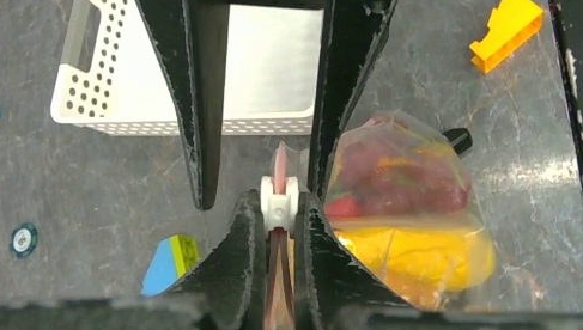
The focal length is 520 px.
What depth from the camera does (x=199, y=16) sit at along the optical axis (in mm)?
139

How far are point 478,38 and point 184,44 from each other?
15.64 inches

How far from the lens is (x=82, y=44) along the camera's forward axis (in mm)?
549

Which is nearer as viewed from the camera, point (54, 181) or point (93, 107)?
point (93, 107)

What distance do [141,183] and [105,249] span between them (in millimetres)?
80

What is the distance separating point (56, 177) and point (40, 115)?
0.093 meters

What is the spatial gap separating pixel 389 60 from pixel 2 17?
0.559 meters

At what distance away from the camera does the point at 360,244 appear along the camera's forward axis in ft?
1.204

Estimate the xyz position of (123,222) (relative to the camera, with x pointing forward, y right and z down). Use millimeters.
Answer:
(561, -181, 62)

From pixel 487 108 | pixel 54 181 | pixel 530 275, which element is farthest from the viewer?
pixel 54 181

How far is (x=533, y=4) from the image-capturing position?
1.403 feet

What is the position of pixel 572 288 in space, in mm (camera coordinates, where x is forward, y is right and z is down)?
(402, 216, 95)

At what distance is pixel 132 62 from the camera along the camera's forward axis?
603 millimetres

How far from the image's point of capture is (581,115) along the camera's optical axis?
42.5 centimetres

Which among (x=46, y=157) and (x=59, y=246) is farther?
(x=46, y=157)

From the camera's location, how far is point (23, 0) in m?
0.709

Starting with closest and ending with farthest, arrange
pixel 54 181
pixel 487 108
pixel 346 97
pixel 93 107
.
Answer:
pixel 346 97 < pixel 487 108 < pixel 93 107 < pixel 54 181

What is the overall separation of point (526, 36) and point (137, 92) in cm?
41.2

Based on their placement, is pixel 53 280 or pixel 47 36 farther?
pixel 47 36

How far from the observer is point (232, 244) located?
102mm

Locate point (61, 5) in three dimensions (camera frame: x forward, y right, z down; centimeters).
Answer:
(67.8, -30.8, -21.4)

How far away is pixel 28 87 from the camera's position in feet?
2.176

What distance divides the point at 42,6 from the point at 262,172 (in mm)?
421
